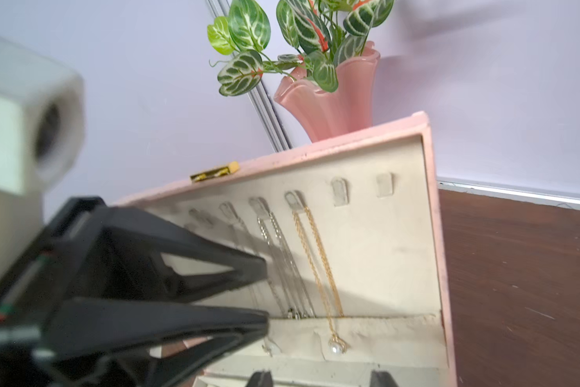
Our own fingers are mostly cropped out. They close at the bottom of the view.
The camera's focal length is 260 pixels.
<question>How far are the fingers' ends from the bead @ (x=335, y=348), in cm?</question>
<answer>11.8 centimeters</answer>
